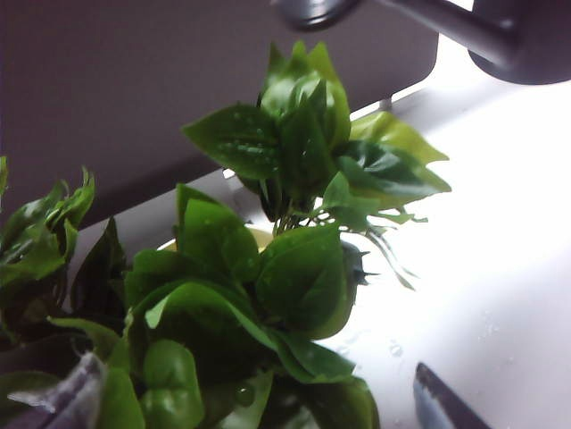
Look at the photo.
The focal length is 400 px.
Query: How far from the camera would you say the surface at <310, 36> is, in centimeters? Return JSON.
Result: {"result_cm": 53.9}
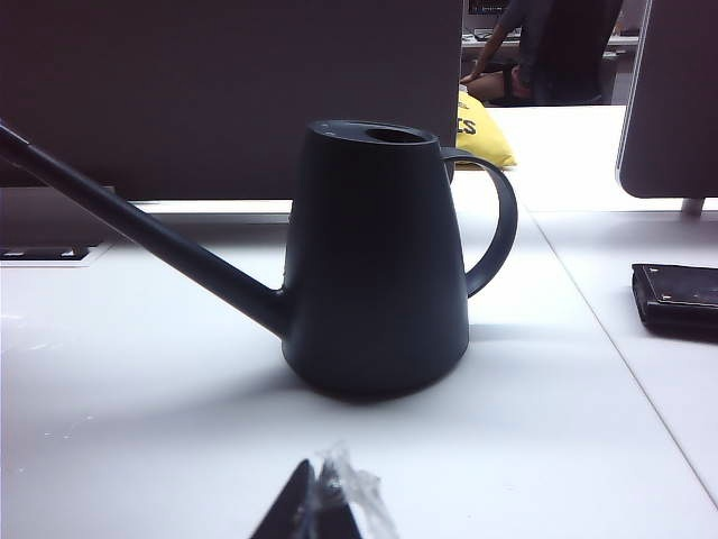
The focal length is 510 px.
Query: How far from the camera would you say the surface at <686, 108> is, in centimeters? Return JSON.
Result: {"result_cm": 57.3}
